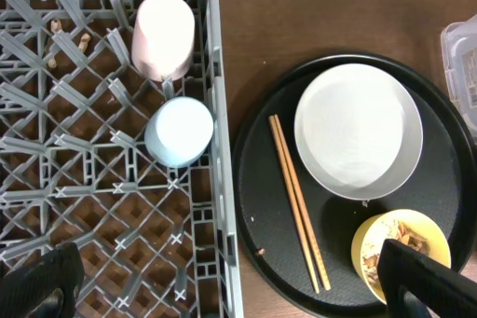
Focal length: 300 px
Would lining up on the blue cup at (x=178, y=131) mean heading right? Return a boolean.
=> false
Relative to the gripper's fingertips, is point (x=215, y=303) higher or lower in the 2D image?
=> lower
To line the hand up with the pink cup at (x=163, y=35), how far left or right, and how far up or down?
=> 70mm left / 42mm up
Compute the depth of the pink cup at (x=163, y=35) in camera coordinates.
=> 304mm
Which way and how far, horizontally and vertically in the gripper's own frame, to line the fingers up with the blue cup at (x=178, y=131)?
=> 52mm left / 39mm down
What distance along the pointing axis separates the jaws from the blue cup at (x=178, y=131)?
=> 200mm
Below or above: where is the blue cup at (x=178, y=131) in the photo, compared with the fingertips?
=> above
